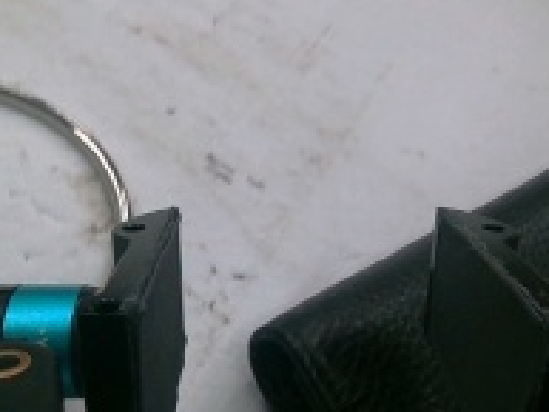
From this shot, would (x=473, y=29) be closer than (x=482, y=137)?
No

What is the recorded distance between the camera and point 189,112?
0.531ft

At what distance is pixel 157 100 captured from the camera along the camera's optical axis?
161 millimetres

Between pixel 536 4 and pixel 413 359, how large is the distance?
0.198 m

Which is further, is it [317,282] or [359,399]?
[317,282]

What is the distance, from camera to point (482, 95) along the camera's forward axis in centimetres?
20.6

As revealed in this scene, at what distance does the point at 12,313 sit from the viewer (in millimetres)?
76

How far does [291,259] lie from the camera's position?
0.142 meters

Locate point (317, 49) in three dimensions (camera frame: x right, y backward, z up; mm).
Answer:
(13, -194, 48)

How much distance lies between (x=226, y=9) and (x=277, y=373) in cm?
12.1

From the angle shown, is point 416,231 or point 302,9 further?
point 302,9

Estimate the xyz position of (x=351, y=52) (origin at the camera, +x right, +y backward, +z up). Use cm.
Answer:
(2.4, -19.8, 4.8)

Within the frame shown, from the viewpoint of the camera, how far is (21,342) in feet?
0.233

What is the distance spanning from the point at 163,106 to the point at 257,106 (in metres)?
0.026

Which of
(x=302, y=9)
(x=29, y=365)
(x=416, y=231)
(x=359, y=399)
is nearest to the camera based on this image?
(x=29, y=365)

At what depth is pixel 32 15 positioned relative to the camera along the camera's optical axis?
6.55 inches

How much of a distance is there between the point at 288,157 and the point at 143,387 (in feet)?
0.320

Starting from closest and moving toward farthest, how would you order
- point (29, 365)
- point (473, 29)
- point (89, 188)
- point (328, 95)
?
point (29, 365)
point (89, 188)
point (328, 95)
point (473, 29)

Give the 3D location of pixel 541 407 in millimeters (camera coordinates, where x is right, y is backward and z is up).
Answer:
(31, -71, -24)

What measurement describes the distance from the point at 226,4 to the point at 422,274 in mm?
111

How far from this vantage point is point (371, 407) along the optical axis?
0.113 meters

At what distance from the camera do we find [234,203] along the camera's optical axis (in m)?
0.147

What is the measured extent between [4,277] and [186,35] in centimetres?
9.2
